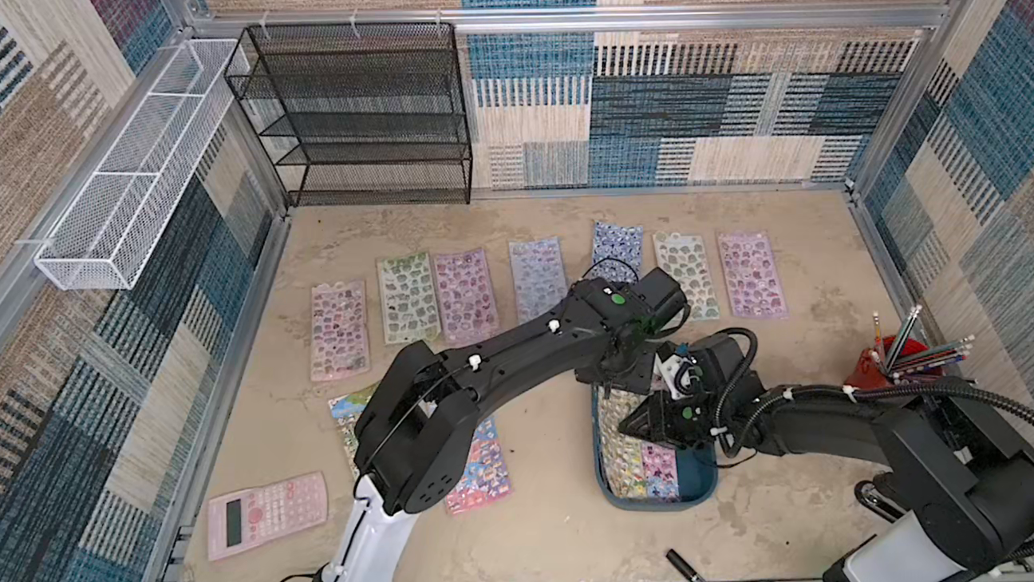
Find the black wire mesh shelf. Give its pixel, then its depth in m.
(344, 112), 1.120 m
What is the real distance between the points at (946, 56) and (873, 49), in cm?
11.1
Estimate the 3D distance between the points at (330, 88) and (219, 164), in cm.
23.3
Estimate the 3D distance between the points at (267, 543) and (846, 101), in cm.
118.3
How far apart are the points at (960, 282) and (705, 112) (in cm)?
51.1
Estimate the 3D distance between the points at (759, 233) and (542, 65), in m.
0.51
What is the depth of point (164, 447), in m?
0.89
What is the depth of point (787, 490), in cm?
86.1
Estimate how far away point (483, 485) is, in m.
0.86
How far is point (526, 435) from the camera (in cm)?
91.8
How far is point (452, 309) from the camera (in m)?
1.05
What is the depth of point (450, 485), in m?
0.54
